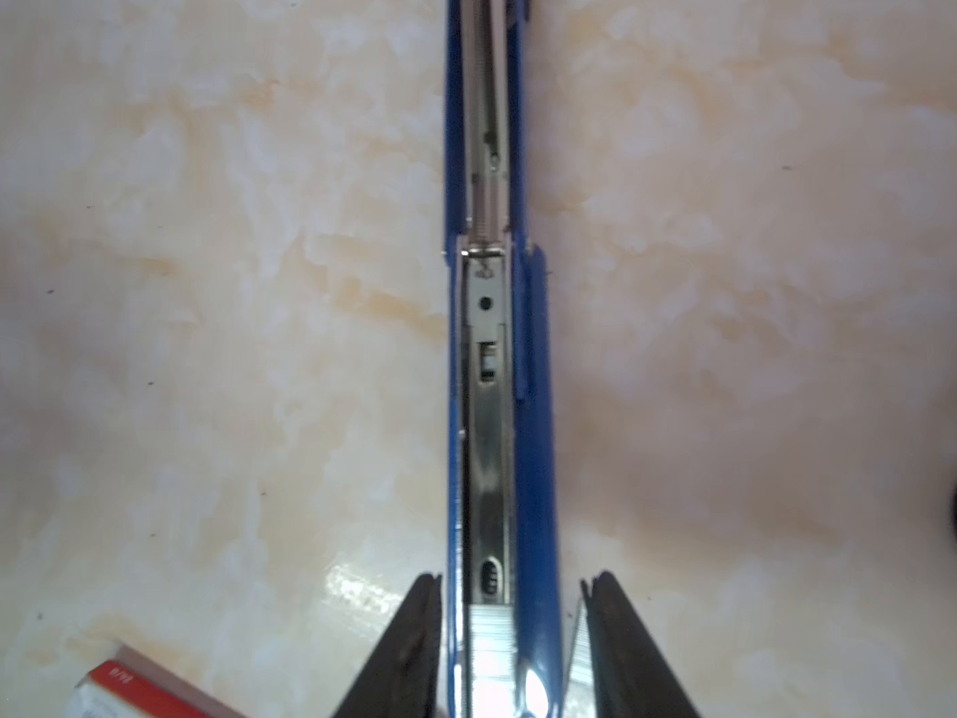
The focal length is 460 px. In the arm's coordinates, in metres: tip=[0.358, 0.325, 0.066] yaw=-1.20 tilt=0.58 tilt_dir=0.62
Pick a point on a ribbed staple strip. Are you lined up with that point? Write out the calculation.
Ribbed staple strip: pixel (489, 635)
Where the gripper would land: (523, 550)
Gap right in the picture ≈ -0.009 m
Gap up in the picture ≈ -0.019 m
Picture right, in the arm's axes = (cos(yaw), sin(yaw)) = (cos(-1.20), sin(-1.20)) = (0.362, -0.932)
Picture up, in the arm's axes = (-sin(yaw), cos(yaw)) = (0.932, 0.362)
Move = gap right × picture right + gap up × picture up = -0.009 × (0.362, -0.932) + (-0.019) × (0.932, 0.362) = (-0.021, 0.002) m
Goal = tip + move = (0.358, 0.325) + (-0.021, 0.002) = (0.337, 0.327) m
Length of the move = √((-0.021)² + 0.002²) = 0.021 m
Lined up (within 0.02 m)? 0.021 ≥ 0.02, so no
